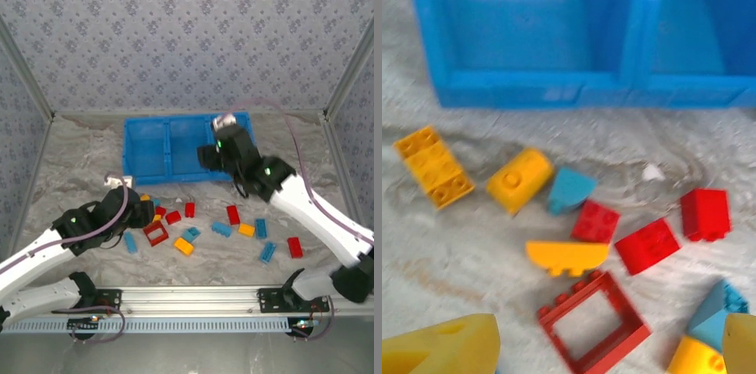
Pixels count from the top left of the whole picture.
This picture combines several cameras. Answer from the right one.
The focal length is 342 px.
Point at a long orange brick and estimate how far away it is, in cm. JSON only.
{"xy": [432, 165], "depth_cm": 26.0}
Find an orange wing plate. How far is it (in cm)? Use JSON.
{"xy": [567, 256], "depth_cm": 25.3}
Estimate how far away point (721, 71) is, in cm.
37.8
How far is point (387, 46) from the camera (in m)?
0.299
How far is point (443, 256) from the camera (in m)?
0.262
